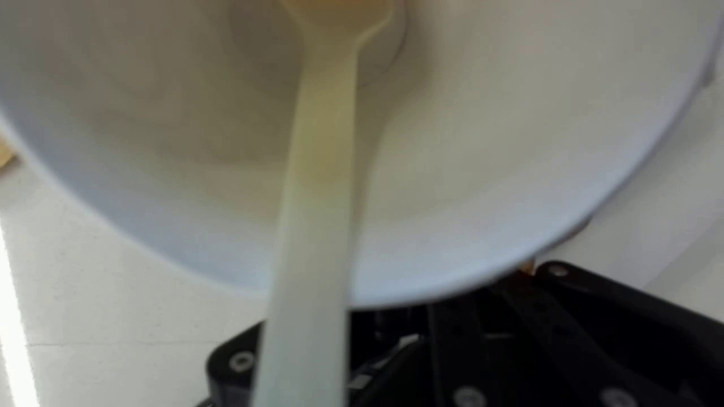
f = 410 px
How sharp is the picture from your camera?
It is rather blurry, especially on the things closest to the camera.

Tell me which of the white cup at pixel <452, 242> and pixel <435, 96> is more distant from the lens.
Of the white cup at pixel <452, 242> and pixel <435, 96>, the one sitting further away is pixel <435, 96>.

Has the pale plastic utensil at pixel <322, 187> got more than 10 centimetres of space between it and the camera? Reply YES or NO.
NO.

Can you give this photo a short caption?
Pale utensil in a white bowl

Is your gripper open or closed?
Can't tell; it's partly hidden

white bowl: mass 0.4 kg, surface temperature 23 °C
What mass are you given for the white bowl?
0.4 kg

